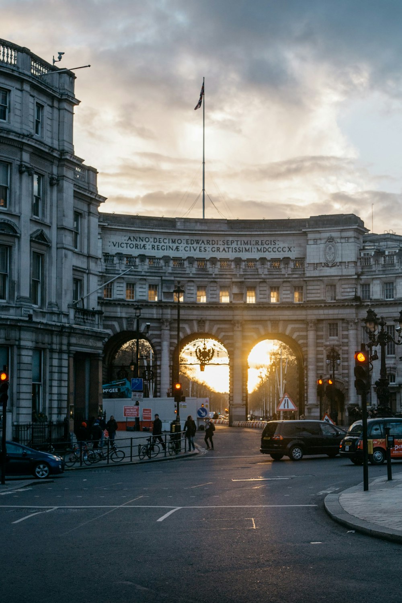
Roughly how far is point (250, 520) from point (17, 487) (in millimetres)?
11524

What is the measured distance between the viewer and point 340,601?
982cm

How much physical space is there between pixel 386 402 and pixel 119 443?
15.5 m

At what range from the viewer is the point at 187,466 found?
34.6 meters

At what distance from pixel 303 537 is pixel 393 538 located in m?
1.75

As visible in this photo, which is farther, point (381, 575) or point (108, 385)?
point (108, 385)

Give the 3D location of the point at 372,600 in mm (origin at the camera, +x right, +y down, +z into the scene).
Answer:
(2041, 3556, 9852)

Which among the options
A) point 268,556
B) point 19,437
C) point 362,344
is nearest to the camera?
point 268,556

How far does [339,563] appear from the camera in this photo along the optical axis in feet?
39.7

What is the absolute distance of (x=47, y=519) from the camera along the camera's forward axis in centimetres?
1798

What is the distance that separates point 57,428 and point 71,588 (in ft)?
107

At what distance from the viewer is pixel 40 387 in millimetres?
42844

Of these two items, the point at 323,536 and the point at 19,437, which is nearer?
the point at 323,536

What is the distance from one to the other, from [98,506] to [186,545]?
6.76 m

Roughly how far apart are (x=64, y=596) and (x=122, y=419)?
57566 mm

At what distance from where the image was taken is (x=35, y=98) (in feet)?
142

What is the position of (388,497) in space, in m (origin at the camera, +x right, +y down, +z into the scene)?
(4.37, 4.57, 19.27)

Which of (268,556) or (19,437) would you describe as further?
(19,437)

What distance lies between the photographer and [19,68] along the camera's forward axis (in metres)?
41.7

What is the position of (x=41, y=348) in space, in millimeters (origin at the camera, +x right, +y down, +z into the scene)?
(-8198, 2440, 42562)

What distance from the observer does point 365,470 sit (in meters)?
20.8

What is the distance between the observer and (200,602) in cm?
999

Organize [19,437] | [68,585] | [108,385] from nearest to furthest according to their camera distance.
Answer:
[68,585] < [19,437] < [108,385]
